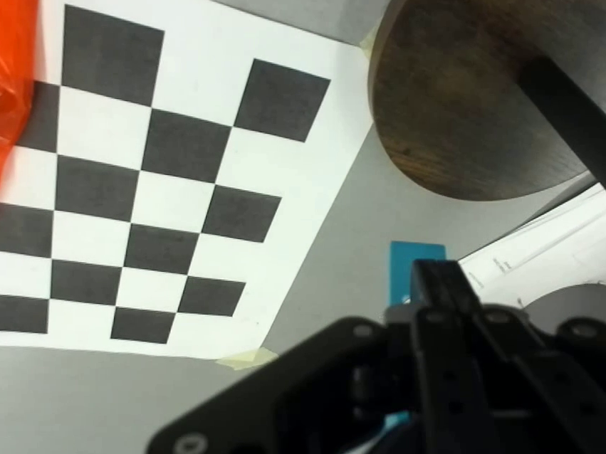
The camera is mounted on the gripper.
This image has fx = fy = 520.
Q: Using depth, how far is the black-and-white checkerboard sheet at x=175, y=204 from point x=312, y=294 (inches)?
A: 5.0 in
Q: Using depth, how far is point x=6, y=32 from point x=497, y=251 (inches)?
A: 12.3 in
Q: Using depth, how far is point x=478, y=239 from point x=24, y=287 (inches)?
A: 11.8 in
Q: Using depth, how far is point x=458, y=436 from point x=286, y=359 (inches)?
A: 1.7 in
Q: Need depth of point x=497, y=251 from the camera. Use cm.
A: 36.5 cm
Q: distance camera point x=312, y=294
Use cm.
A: 38.1 cm
